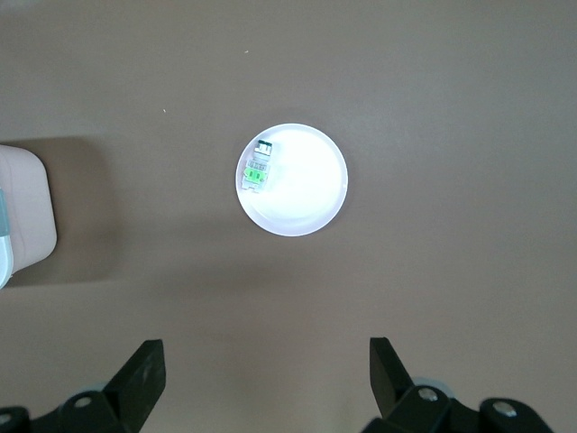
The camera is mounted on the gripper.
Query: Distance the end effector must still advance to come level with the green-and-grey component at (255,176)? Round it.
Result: 41 cm
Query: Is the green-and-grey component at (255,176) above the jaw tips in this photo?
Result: yes
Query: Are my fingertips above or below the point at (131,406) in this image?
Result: above
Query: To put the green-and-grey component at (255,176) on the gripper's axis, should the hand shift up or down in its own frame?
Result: up
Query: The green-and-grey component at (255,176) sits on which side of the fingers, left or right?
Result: left
